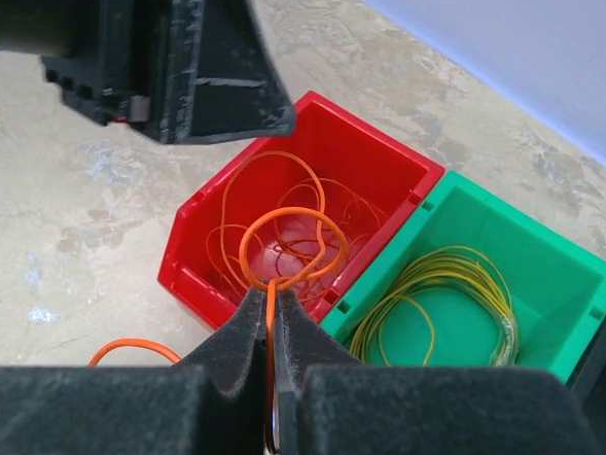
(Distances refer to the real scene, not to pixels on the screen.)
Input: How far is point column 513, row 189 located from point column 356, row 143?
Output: 15.6 cm
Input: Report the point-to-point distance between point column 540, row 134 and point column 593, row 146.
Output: 4.5 cm
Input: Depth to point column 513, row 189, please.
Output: 39.6 cm
